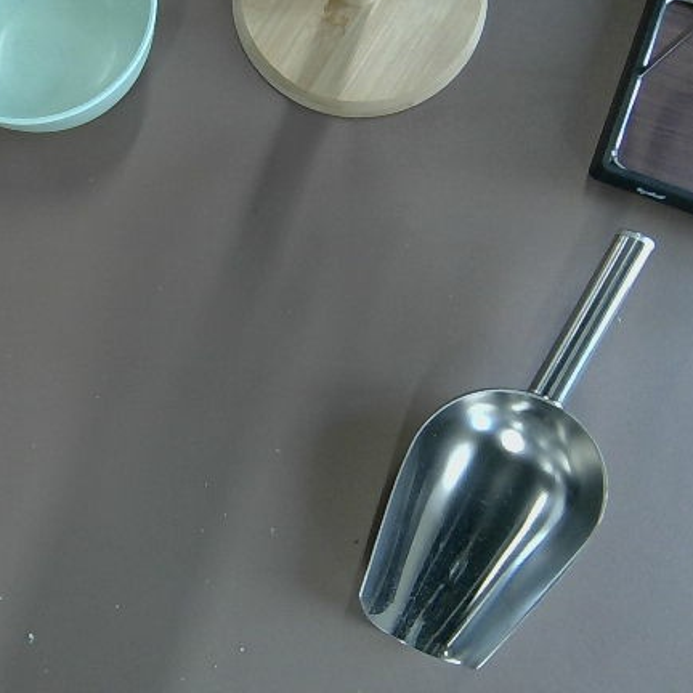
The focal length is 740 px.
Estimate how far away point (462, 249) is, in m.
0.421
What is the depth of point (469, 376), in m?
0.410
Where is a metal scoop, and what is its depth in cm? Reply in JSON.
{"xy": [496, 501], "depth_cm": 37.5}
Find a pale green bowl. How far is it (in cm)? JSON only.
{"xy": [29, 20], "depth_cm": 43.6}
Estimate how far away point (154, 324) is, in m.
0.421
